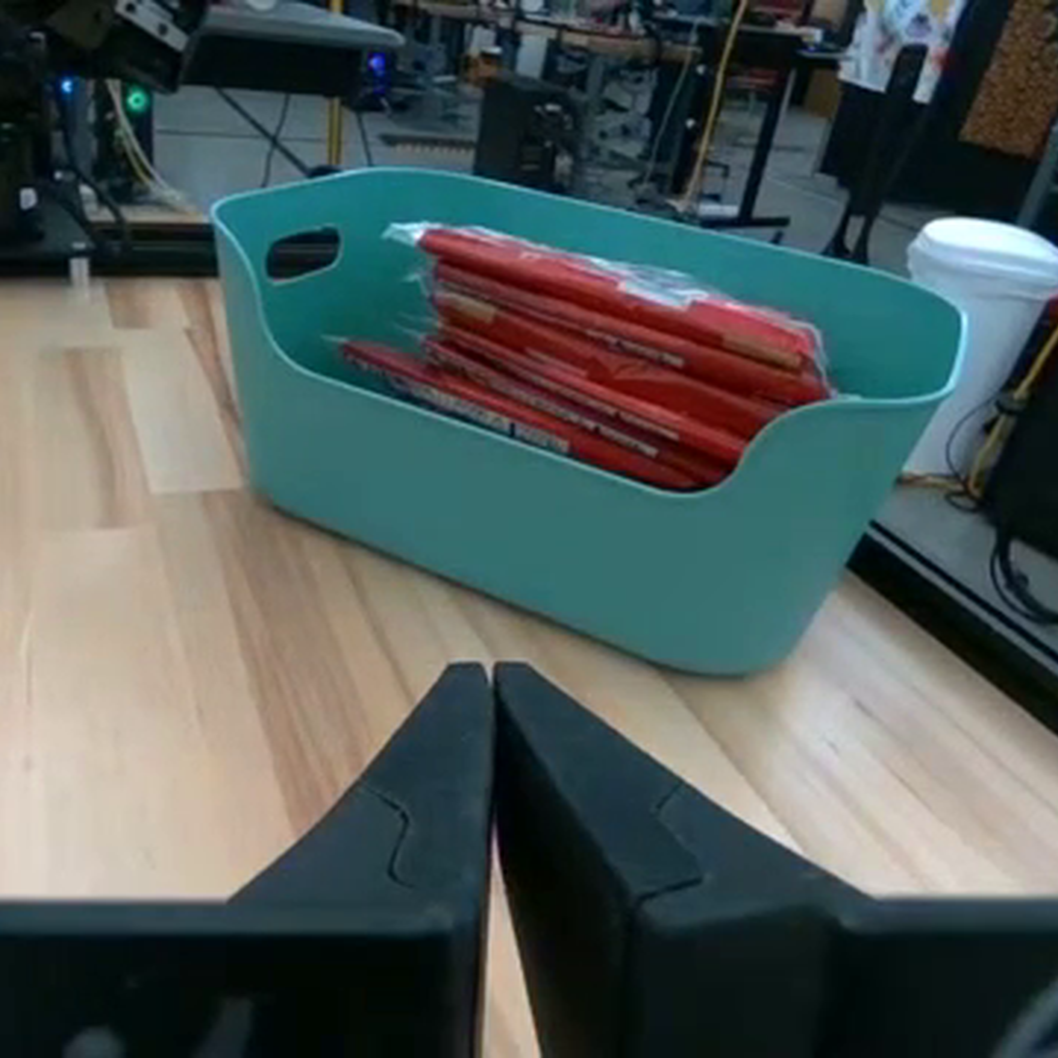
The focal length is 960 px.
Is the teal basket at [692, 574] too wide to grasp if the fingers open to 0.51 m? Nope.
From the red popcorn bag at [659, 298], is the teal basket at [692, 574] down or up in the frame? Down.
